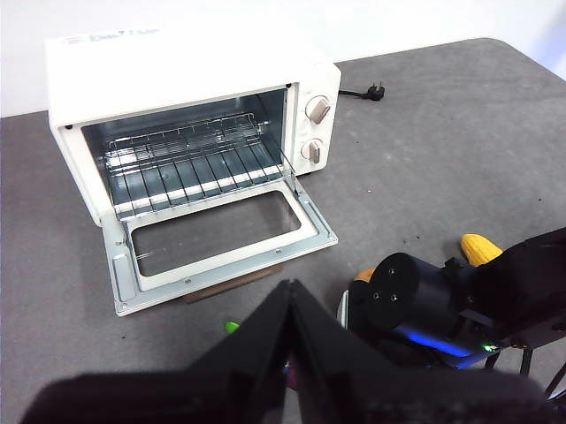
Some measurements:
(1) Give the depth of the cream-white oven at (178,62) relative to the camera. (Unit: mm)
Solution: 527mm
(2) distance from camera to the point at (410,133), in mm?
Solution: 792mm
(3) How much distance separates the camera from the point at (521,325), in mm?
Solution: 272mm
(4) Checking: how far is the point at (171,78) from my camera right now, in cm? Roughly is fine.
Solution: 50cm
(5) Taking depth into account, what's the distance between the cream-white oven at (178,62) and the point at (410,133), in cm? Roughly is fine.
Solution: 47cm
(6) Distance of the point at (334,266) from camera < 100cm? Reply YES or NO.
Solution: YES
